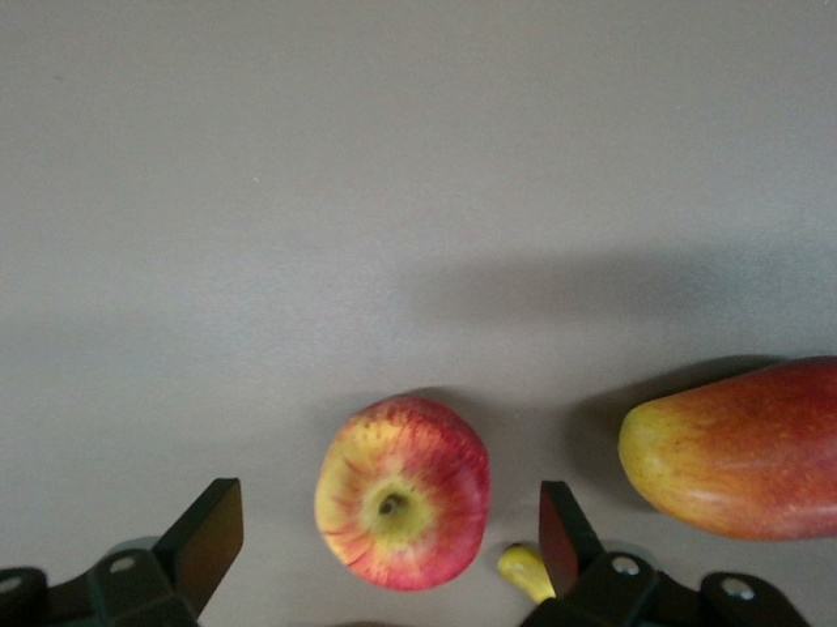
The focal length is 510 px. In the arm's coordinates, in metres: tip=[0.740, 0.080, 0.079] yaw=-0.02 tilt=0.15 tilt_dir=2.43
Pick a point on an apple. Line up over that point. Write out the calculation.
Apple: pixel (403, 511)
Where the gripper would land: (402, 488)
Gap right in the image ≈ -0.001 m
Gap up in the image ≈ -0.009 m
Image right, in the arm's axes = (cos(yaw), sin(yaw)) = (cos(-0.02), sin(-0.02)) = (1.000, -0.020)
Image up, in the arm's axes = (-sin(yaw), cos(yaw)) = (0.020, 1.000)
Move = gap right · image right + gap up · image up = -0.001 · (1.000, -0.020) + (-0.009) · (0.020, 1.000) = (-0.001, -0.009) m
Target = tip + move = (0.740, 0.080) + (-0.001, -0.009) = (0.739, 0.071) m
Distance to move = √((-0.001)² + (-0.009)²) = 0.009 m
Lined up already (within 0.02 m)? 0.009 < 0.02, so yes
